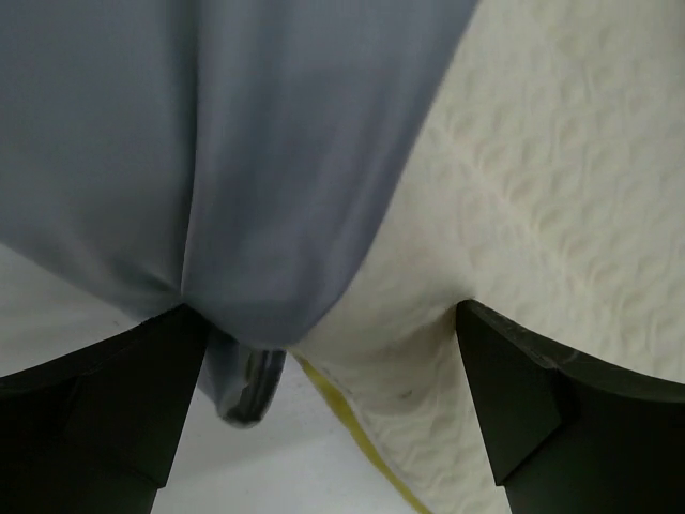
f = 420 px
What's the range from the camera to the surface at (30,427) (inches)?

Around 2.6 in

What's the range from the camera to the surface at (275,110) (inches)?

Around 5.1 in

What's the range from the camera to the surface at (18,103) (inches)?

Around 5.0 in

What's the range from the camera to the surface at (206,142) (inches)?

Around 5.0 in

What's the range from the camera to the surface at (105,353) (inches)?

Around 3.7 in

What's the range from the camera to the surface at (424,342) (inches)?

Around 5.8 in

